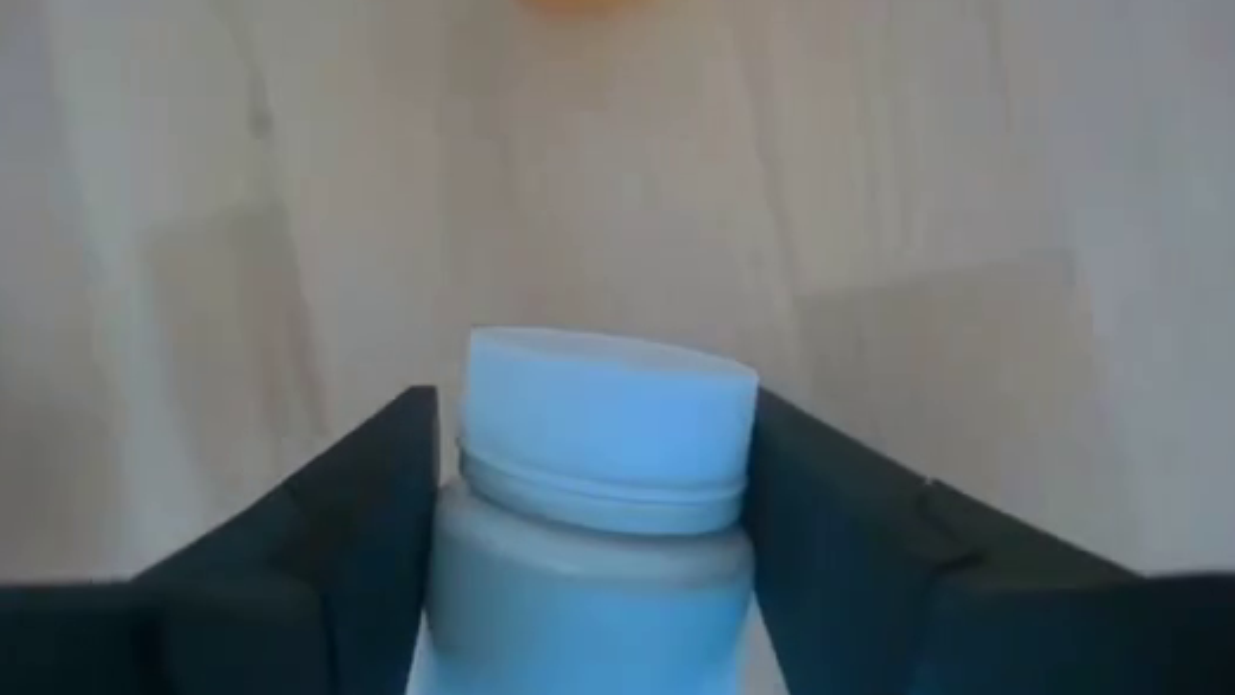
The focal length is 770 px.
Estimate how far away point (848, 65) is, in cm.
13.7
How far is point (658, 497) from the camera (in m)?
0.082
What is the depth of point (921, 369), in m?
0.135
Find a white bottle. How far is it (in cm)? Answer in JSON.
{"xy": [590, 563], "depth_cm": 8.0}
